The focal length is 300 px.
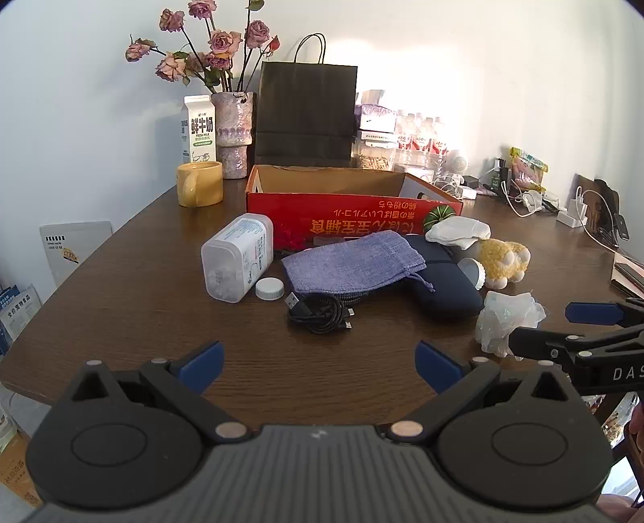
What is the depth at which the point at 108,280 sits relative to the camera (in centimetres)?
30.1

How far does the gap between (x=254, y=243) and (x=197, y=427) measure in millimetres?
237

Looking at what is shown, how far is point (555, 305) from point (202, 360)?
0.420 metres

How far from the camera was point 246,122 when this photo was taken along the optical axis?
2.285ft

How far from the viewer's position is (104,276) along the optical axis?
30.6 centimetres

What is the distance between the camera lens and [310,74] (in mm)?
655

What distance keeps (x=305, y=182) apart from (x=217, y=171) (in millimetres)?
179

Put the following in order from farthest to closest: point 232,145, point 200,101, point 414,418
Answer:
point 232,145 → point 200,101 → point 414,418

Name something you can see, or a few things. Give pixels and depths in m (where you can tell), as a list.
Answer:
- bench (161, 314): 0.259 m
- red cardboard box (355, 209): 0.402 m
- coiled black cable (322, 314)
- purple drawstring pouch (355, 262): 0.326 m
- clear plastic canister (238, 258)

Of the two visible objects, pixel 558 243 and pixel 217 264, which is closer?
pixel 217 264

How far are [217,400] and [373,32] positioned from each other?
958 millimetres

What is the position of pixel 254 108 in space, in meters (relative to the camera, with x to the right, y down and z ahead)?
(-0.170, -0.423, 0.700)

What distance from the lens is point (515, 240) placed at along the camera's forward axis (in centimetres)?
51.3

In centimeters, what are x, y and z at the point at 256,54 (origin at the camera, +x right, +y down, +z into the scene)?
(-17.9, -60.8, 68.1)

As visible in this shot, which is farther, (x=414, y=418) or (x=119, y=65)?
(x=119, y=65)

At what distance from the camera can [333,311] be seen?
257 millimetres

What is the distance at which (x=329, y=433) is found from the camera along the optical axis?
0.058 metres

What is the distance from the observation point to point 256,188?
508 mm
